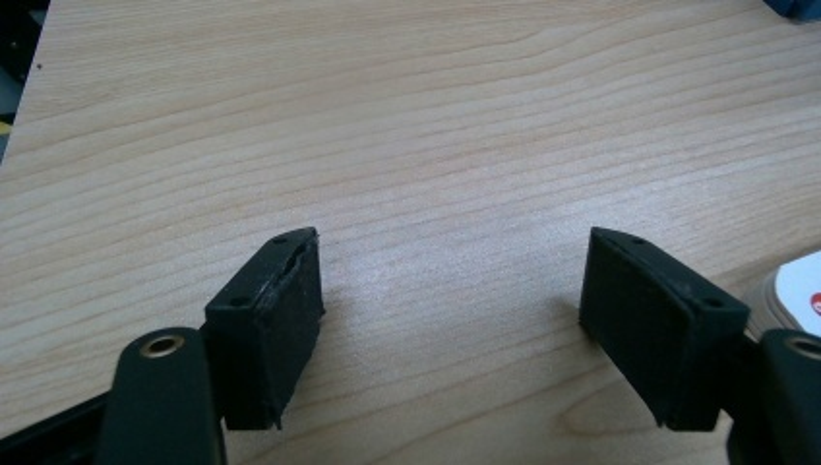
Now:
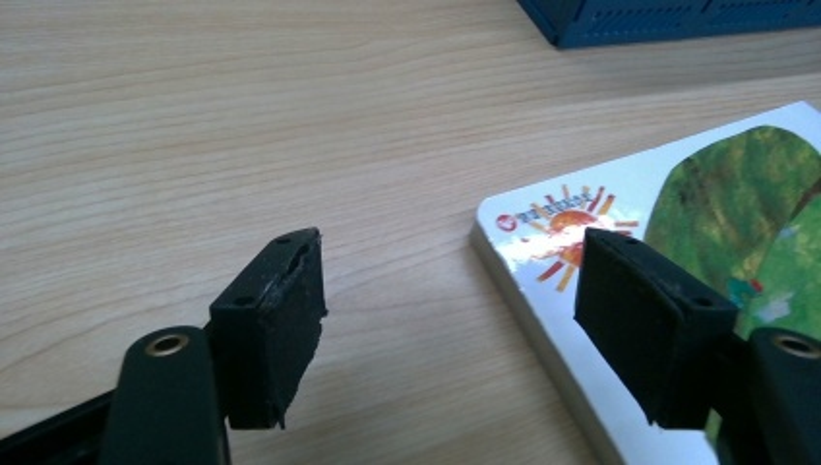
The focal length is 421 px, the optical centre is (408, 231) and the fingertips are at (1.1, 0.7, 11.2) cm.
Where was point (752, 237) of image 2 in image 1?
out of view
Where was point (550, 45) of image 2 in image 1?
[782, 17]
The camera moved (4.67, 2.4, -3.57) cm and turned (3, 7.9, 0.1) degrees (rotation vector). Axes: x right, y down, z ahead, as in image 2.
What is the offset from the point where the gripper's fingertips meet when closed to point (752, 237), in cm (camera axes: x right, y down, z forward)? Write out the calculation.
Match in image 1: out of view, so can't triangulate
Depth: about 15.3 cm
Right of the camera: about 12.7 cm
Down from the camera: about 0.2 cm
From the fingertips = (right, down, depth) - fingertips = (12.7, 0.2, 15.3) - (1.1, 0.7, 11.2) = (11.6, -0.5, 4.1) cm
Between the fingers? no
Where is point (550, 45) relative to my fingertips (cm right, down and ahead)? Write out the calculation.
Match in image 1: (782, 17)
Lens distortion: small
Corrected for the turn = (782, 17) rotated by (-3, -7.9, -0.1) degrees = (682, 63)
Parallax in x = 682 - 550 = 132 px
Pixels from centre = 682 - 408 = 274 px
Depth = (focal length * move right - pixels from centre * move ahead) / parallax = (421 * 4.67 - 274 * (-3.57)) / 132 = (1966.07 - (-978.18)) / 132 = 2944.25 / 132 = 22.3 cm
Right of the camera: about 7.6 cm
Down from the camera: about -10.0 cm
From the fingertips = (right, down, depth) - fingertips = (7.6, -10.0, 22.3) - (1.1, 0.7, 11.2) = (6.5, -10.7, 11.1) cm
Between the fingers? no
